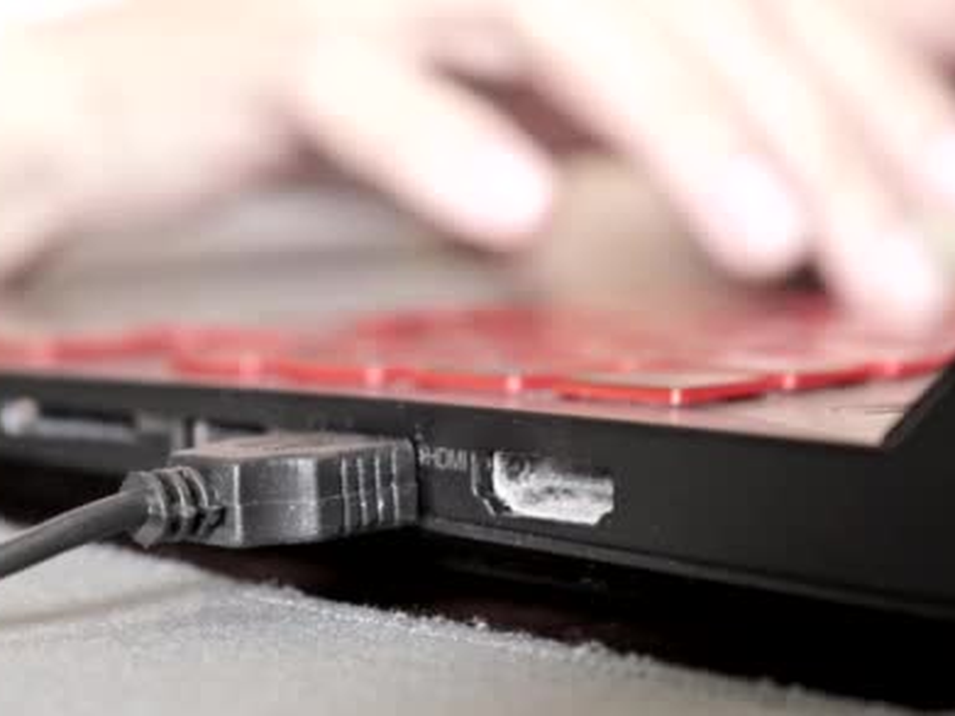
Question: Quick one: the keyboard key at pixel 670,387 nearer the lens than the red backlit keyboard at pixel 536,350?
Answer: Yep.

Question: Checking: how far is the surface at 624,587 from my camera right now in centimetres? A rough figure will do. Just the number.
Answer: 23

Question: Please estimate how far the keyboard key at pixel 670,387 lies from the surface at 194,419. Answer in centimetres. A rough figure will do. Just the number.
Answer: 5

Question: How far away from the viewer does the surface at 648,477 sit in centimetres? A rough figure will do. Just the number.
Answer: 22

